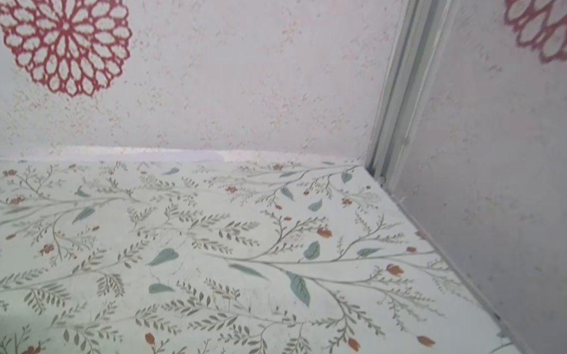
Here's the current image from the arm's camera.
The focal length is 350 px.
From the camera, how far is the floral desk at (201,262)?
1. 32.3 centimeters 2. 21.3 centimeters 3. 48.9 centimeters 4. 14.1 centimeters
1.
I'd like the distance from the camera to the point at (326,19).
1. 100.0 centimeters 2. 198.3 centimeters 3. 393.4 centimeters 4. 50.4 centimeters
4.
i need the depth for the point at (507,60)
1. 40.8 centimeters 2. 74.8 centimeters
1.
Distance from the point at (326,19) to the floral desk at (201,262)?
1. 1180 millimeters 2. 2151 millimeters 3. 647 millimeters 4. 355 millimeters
4.
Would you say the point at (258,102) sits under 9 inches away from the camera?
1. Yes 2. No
2.
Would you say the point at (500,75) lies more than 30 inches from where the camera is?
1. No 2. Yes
1.
